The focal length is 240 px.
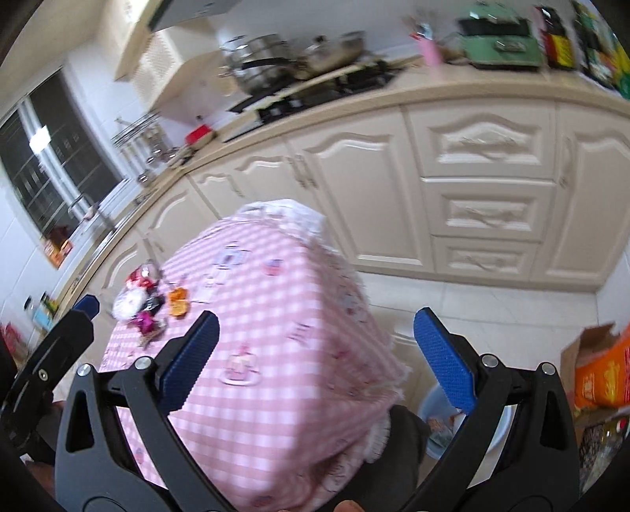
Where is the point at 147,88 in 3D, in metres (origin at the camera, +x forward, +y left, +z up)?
(1.166, 1.225, 1.117)

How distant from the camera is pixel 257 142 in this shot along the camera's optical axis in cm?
82.4

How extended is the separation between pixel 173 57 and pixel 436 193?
4.896 ft

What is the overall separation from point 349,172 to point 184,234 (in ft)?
3.37

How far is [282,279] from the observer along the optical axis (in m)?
0.31

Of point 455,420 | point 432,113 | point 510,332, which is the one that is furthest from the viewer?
point 510,332

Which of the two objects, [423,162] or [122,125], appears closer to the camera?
[423,162]

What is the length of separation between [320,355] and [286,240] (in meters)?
0.19

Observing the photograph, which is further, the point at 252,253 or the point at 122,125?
the point at 122,125

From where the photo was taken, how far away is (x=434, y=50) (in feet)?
1.95

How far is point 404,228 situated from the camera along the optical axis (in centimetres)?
81.5

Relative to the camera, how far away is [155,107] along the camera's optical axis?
1.37 meters

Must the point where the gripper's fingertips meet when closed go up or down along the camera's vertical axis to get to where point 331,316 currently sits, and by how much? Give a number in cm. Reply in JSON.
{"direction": "down", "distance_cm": 4.5}

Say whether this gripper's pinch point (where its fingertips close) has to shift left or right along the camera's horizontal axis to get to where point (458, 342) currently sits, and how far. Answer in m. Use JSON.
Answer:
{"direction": "right", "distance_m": 0.055}

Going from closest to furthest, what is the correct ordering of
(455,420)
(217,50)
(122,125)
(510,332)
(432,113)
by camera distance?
1. (432,113)
2. (455,420)
3. (510,332)
4. (217,50)
5. (122,125)

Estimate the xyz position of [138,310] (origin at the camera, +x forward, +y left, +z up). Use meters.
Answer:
(0.387, 0.368, -0.140)

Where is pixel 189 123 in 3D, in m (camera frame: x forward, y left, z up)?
(1.682, 1.084, 1.018)

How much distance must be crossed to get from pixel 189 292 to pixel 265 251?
163mm

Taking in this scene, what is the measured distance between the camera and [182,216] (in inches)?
49.08

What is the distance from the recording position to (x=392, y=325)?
927 mm

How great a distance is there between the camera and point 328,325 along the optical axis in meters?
0.24

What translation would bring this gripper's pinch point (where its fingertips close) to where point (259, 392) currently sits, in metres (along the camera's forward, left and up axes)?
(0.071, 0.057, -0.109)

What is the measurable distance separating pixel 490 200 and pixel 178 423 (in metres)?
0.82

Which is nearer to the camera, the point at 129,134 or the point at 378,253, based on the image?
the point at 378,253

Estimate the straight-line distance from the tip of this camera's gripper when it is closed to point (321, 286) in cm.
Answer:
15.6

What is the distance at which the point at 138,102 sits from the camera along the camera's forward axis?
1291mm

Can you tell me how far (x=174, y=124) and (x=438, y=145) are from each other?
6.461 ft
